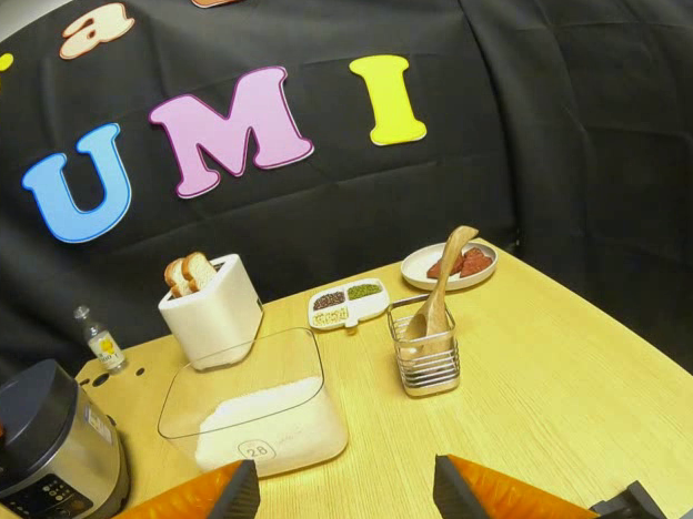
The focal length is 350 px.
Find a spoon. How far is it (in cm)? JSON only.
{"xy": [444, 272], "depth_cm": 41.3}
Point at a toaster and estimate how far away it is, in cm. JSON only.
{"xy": [211, 311], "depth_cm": 56.3}
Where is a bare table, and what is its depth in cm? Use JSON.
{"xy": [573, 399], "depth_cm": 32.1}
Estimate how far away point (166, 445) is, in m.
0.441
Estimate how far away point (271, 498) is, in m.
0.322
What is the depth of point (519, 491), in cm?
9.5
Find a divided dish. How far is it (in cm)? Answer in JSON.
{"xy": [350, 302], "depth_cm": 68.6}
